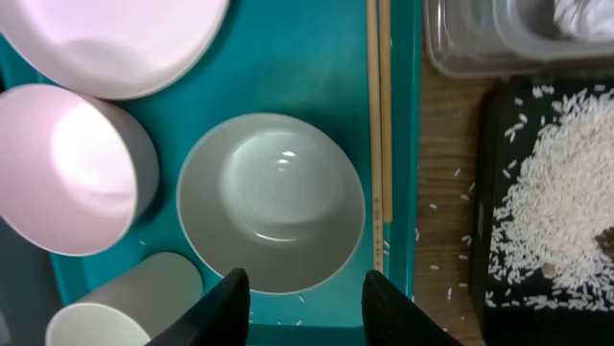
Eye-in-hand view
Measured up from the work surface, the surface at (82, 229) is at 0.050 metres.
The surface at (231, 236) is 0.031 metres above the work surface.
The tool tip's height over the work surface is 0.151 metres.
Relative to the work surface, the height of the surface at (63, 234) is 0.057 metres.
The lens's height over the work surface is 0.232 metres.
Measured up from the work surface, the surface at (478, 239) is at 0.000 metres.
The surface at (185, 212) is 0.058 metres above the work surface.
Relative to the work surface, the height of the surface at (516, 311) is 0.000 metres.
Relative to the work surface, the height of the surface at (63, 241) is 0.061 metres.
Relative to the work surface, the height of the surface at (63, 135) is 0.035 metres.
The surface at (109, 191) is 0.023 metres above the work surface.
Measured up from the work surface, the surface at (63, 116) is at 0.040 metres.
